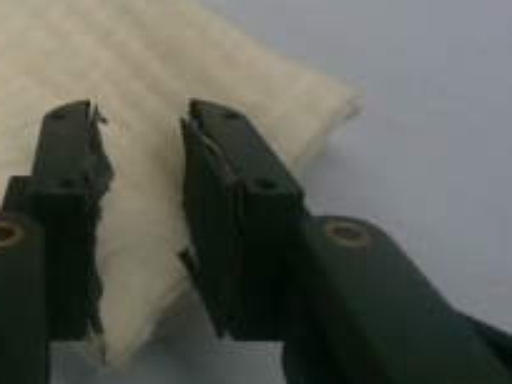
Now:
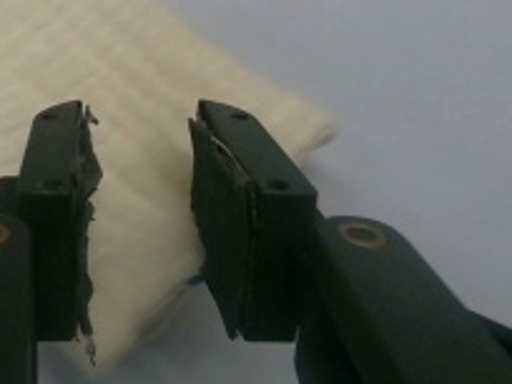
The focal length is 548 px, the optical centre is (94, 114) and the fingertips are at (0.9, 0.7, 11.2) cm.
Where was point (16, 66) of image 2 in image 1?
[16, 57]
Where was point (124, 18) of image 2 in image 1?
out of view
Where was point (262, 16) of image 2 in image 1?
out of view
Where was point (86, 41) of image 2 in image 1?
[87, 25]
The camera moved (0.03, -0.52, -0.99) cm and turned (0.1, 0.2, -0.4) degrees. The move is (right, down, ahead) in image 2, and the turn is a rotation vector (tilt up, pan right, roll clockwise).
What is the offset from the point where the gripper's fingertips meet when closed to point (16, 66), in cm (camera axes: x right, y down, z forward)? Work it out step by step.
Match in image 1: (16, 57)
Lens distortion: small
Corrected for the turn = (16, 57) rotated by (-0.1, -0.2, 0.4) degrees = (14, 57)
Shift in y = 57 - 66 = -9 px, too small to triangulate
Estimated depth ≈ 14.2 cm
Right of the camera = (x - centre x) × depth / focal length = (16 - 94) × 14.2 / 548 = -2.0 cm
Down from the camera = (y - centre y) × depth / focal length = (66 - 114) × 14.2 / 548 = -1.2 cm
Offset = (right, down, depth) - fingertips = (-2.0, -1.2, 14.2) - (0.9, 0.7, 11.2) = (-2.9, -1.9, 3.0) cm
If I closed now, would that point be between the fingertips? no
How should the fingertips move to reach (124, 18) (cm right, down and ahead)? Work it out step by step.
Match in image 1: out of view, so can't triangulate
Estimated depth ≈ 14.8 cm
Right of the camera = (x - centre x) × depth / focal length = (124 - 94) × 14.8 / 548 = 0.8 cm
Down from the camera = (y - centre y) × depth / focal length = (18 - 114) × 14.8 / 548 = -2.6 cm
Offset = (right, down, depth) - fingertips = (0.8, -2.6, 14.8) - (0.9, 0.7, 11.2) = (-0.1, -3.3, 3.6) cm
If I closed now, would that point be between the fingertips? no
